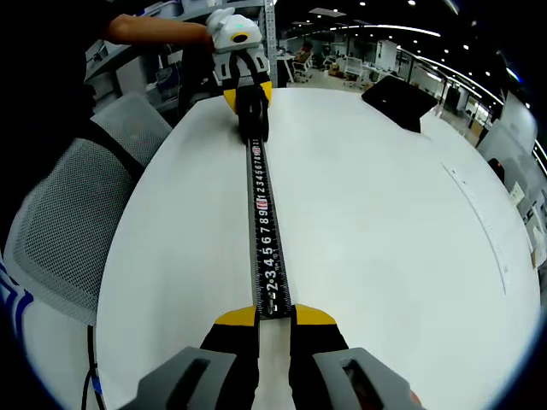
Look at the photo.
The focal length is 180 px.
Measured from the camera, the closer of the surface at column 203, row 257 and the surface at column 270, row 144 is the surface at column 203, row 257.
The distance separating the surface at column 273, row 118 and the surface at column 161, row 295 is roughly 0.347 m.
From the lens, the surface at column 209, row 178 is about 0.219 m away.
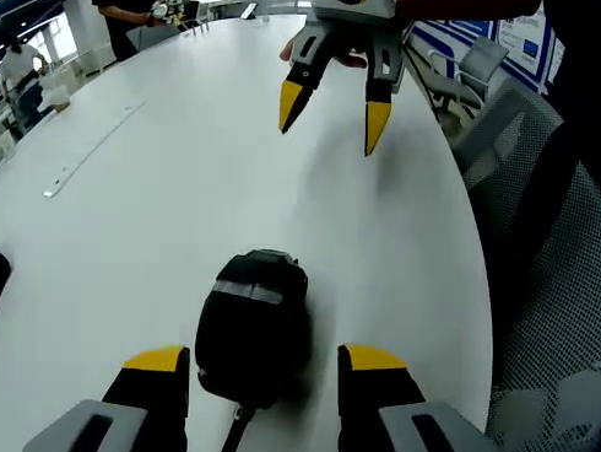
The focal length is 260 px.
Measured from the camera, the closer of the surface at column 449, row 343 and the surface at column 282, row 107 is the surface at column 449, row 343.
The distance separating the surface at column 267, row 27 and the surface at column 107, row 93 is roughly 0.860 m.
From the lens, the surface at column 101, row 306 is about 0.182 m away.
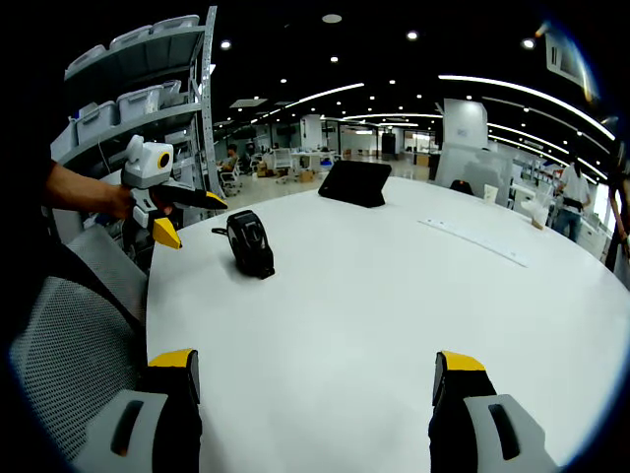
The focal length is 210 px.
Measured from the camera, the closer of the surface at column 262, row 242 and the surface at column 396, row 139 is the surface at column 262, row 242.
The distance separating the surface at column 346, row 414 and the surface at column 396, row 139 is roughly 5.987 m.
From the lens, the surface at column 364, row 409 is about 0.130 m away.
